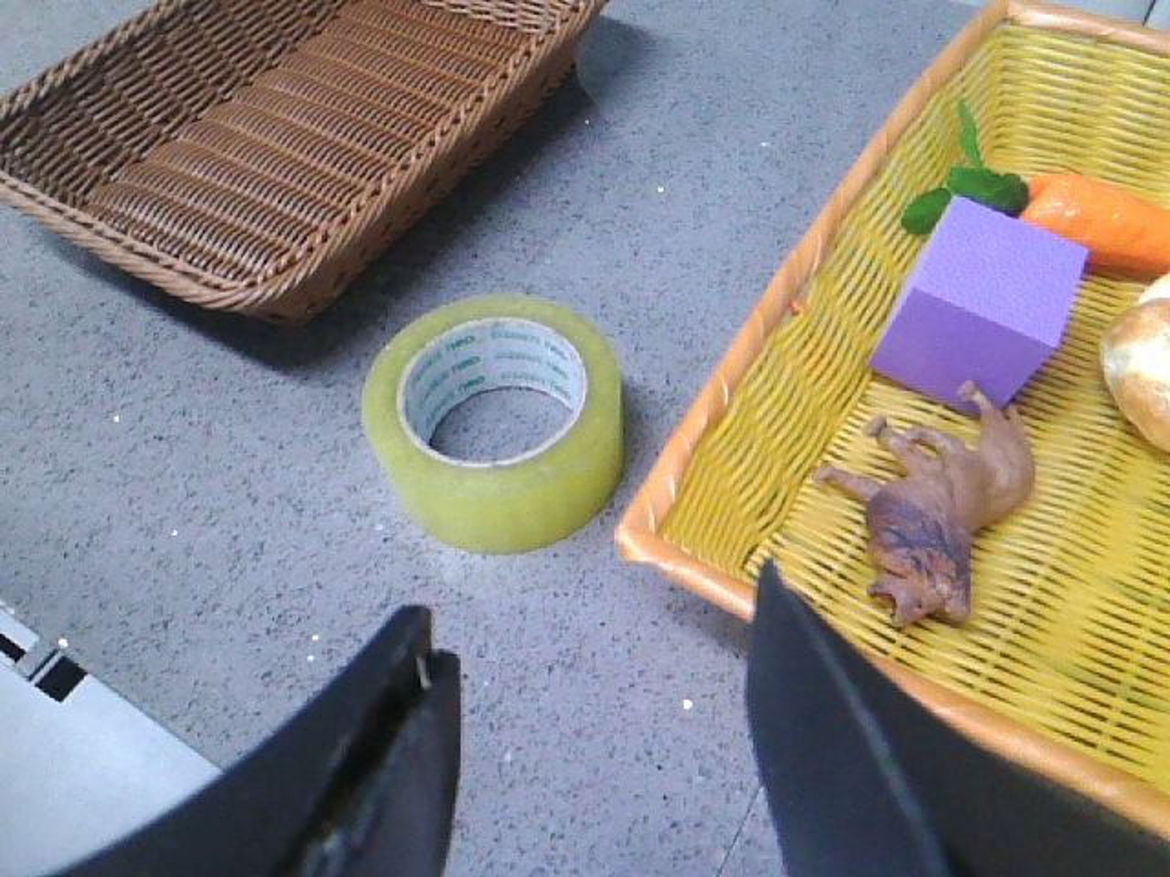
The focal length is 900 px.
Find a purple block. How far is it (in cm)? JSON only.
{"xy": [984, 302], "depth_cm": 36.5}
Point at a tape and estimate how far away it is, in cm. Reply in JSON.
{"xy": [489, 342], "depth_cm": 42.0}
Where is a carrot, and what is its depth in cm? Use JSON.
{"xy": [1123, 229], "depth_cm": 42.3}
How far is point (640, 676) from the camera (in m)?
0.354
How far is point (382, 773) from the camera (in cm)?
7.9
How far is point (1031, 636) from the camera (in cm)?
34.2
